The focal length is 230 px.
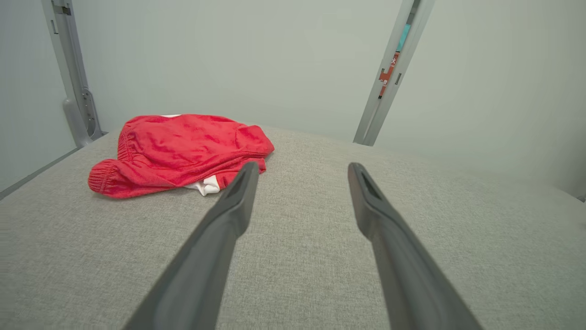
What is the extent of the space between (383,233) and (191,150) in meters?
0.277

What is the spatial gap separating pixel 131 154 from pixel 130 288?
17.7cm

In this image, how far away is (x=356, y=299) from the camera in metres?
0.197

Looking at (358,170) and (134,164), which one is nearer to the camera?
(358,170)

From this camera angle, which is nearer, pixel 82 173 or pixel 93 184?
pixel 93 184

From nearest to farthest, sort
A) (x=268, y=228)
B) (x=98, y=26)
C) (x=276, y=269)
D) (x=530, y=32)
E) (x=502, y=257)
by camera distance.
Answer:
1. (x=276, y=269)
2. (x=268, y=228)
3. (x=502, y=257)
4. (x=530, y=32)
5. (x=98, y=26)

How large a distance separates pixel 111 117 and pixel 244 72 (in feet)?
1.877

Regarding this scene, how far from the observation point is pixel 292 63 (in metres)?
0.698

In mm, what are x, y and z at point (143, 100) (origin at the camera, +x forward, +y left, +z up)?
(796, 542, 204)

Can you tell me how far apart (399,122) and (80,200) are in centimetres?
82.3

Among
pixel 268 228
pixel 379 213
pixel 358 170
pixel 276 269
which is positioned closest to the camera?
pixel 379 213

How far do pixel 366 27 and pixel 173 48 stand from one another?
1.959 feet

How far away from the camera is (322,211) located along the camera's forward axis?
0.277 meters

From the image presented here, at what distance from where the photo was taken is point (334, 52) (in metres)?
0.676

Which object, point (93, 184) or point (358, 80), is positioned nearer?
point (93, 184)

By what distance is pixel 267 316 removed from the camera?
17.6 centimetres

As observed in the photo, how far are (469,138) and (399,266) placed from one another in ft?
3.084

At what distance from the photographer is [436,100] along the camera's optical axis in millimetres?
722

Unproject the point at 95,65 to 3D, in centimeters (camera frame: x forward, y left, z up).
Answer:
(74.5, 68.6, 31.6)

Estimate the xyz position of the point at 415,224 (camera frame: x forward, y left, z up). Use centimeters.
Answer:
(28.6, -15.8, -8.8)

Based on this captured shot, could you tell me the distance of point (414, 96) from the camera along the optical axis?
0.721 m

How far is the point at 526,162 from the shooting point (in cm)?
80.9

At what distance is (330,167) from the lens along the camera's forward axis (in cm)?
36.9
